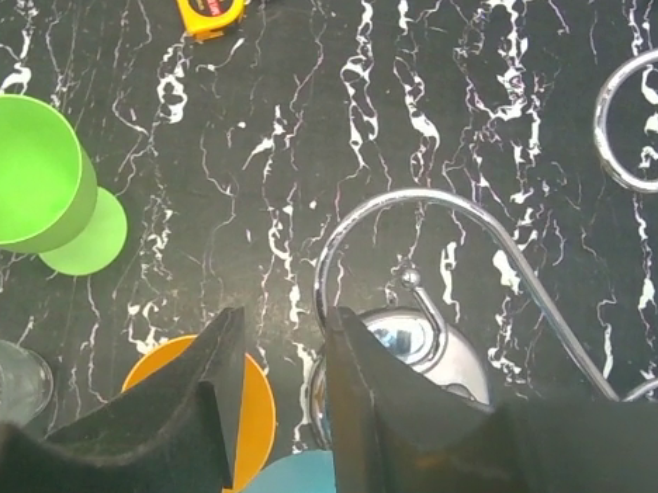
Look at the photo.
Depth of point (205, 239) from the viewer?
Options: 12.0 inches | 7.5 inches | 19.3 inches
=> 19.3 inches
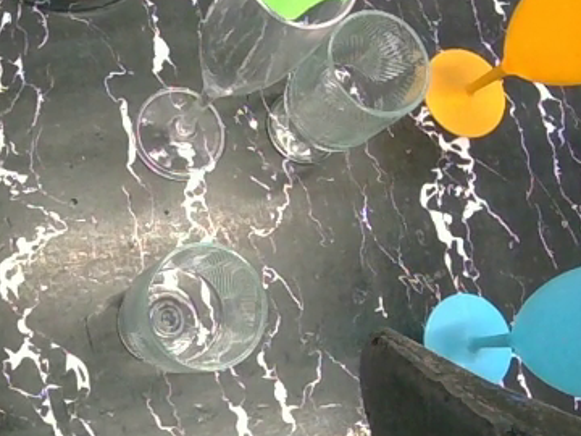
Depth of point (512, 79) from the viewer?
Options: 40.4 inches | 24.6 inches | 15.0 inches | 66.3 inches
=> 24.6 inches
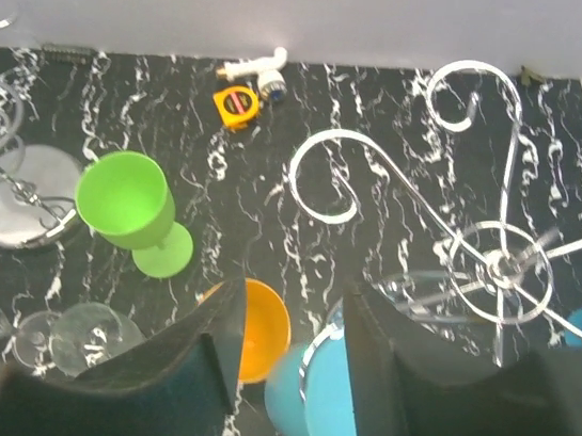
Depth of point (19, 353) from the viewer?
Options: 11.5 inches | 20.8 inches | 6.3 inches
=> 20.8 inches
